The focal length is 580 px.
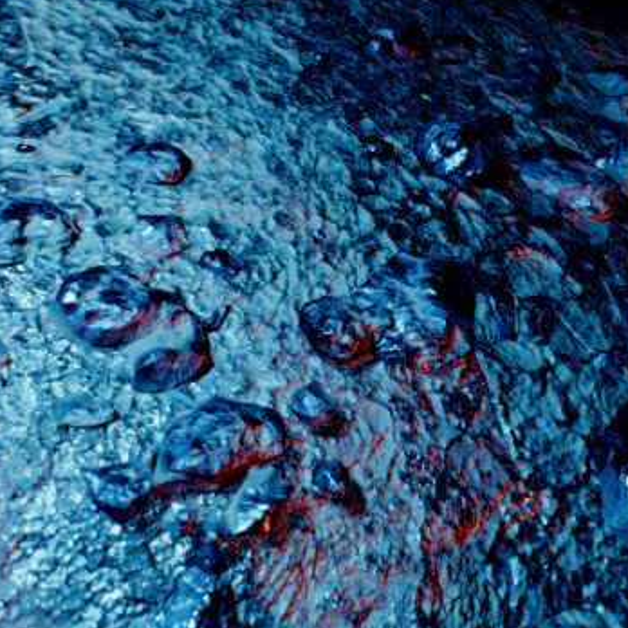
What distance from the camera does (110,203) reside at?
119cm

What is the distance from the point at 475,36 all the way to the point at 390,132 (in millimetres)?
898

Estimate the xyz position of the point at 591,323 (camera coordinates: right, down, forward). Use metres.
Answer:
(0.66, 0.02, 1.31)

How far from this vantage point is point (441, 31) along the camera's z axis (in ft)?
6.78

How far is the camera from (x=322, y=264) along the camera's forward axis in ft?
3.99

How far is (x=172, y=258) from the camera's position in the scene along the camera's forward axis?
1137mm

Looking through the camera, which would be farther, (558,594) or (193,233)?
(193,233)

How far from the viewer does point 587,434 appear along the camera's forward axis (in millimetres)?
1117

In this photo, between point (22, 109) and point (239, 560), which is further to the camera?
point (22, 109)

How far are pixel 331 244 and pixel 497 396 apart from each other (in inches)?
18.6

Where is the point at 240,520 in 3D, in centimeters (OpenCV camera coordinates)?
(-10, 28, 86)

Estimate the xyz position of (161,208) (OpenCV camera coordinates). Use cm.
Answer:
(-30, -22, 121)

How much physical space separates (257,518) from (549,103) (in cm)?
177

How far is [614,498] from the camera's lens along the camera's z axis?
1.03m

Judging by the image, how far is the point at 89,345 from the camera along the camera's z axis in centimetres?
99

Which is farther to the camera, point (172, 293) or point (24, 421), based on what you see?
point (172, 293)

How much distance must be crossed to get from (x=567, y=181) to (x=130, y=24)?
1.29 meters

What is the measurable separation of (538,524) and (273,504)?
48 cm

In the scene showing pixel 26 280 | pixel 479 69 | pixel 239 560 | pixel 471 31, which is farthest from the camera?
pixel 471 31

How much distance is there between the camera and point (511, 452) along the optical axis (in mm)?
1064

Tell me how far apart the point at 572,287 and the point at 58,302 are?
1.12 m

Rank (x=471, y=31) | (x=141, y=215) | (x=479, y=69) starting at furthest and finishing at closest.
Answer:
(x=471, y=31), (x=479, y=69), (x=141, y=215)

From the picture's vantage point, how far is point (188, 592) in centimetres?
83
